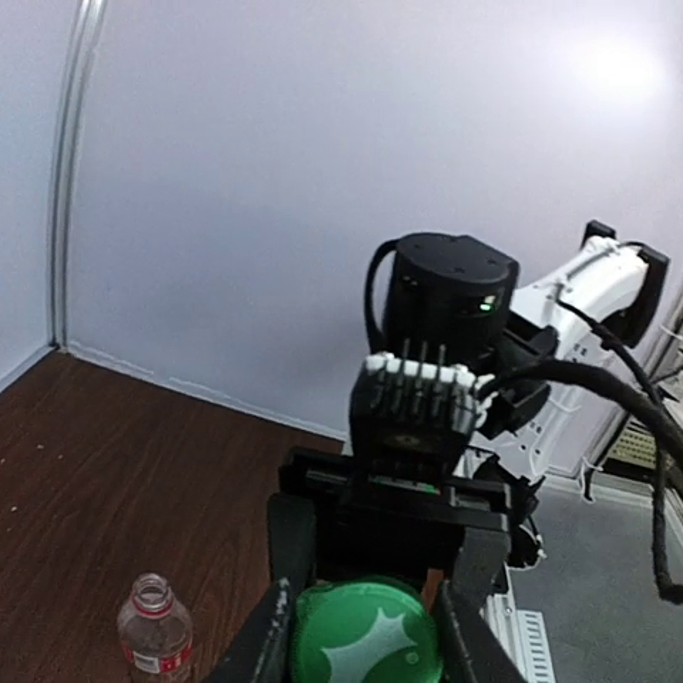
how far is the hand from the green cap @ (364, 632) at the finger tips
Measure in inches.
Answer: 0.5
